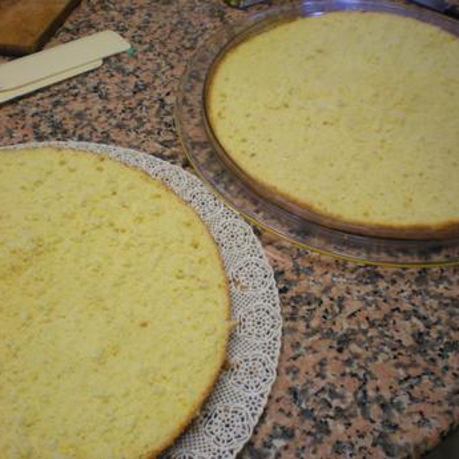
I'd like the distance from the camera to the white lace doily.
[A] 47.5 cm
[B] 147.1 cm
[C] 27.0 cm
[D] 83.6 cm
[A] 47.5 cm
